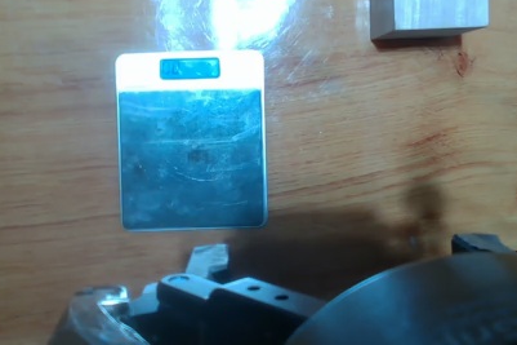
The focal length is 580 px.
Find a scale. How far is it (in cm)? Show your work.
Location: (191, 92)
Opposite edges: (189, 51), (194, 227)
Size in the image = sqrt((194 - 189)^2 + (227 - 51)^2) = 176 px
Real size: about 12.5 cm
Distance from the camera = focal length * real size / size in the image = 580 * 12.5 / 176 = 41.2 cm
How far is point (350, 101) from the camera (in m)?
0.424
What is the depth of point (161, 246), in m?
0.427
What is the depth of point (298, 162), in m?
0.425
